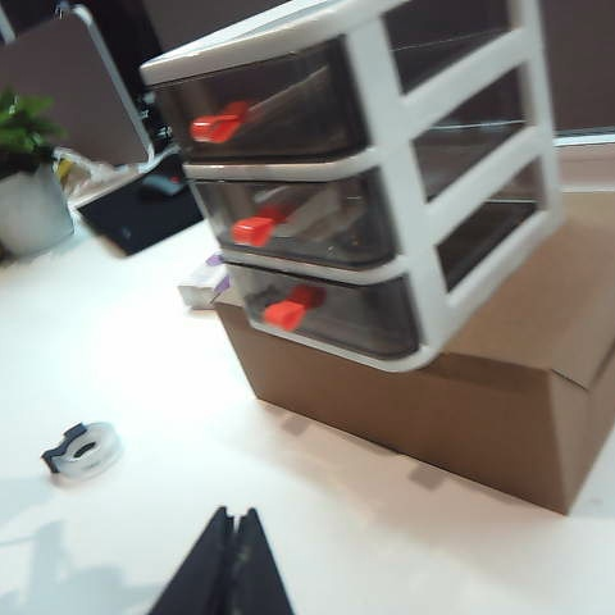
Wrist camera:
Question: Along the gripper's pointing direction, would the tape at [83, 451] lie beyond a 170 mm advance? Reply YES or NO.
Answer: YES

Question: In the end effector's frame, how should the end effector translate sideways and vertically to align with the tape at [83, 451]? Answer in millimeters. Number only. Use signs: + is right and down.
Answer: -163, 261

